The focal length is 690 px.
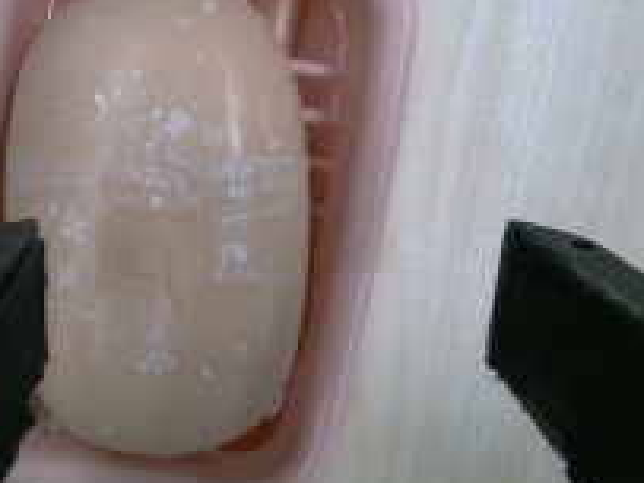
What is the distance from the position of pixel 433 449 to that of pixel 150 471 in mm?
75

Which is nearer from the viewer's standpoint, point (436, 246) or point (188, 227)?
point (188, 227)

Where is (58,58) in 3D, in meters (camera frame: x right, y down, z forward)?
(-0.046, -0.032, 0.113)

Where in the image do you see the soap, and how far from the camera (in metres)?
(160,214), 0.116 metres

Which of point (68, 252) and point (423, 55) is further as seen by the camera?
point (423, 55)

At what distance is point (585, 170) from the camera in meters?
0.175

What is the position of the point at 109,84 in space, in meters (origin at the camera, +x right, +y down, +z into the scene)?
(-0.036, -0.027, 0.112)

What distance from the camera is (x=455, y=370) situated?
0.585ft

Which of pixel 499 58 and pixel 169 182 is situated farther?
pixel 499 58

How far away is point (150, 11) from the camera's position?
4.53 inches

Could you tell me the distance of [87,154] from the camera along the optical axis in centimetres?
11.3

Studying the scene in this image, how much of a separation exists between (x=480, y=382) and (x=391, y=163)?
7.2cm

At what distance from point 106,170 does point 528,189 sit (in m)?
0.104

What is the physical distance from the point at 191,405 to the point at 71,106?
2.26 inches

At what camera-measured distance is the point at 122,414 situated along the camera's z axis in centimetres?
12.3

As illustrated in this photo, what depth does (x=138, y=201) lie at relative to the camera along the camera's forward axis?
0.115 meters

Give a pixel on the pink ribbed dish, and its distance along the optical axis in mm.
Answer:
[379,46], 130 mm

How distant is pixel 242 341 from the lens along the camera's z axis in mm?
123

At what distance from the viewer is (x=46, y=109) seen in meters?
0.113
